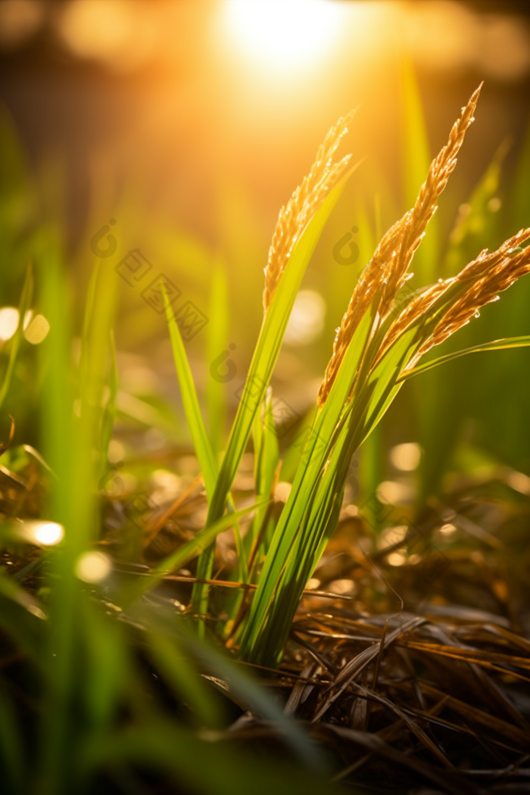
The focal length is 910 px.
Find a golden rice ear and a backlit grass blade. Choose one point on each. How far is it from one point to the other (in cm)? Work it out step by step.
Golden rice ear: pixel (398, 247), depth: about 46.6 cm
Backlit grass blade: pixel (263, 372), depth: about 53.2 cm
Gap across the image: about 9.3 cm
Depth gap = 53.2 - 46.6 = 6.6 cm
Total distance = sqrt(gap across the image^2 + depth gap^2) = sqrt(9.3^2 + 6.6^2) = 11.4 cm
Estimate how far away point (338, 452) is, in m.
0.509
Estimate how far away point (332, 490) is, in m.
0.520
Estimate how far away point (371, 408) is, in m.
0.515
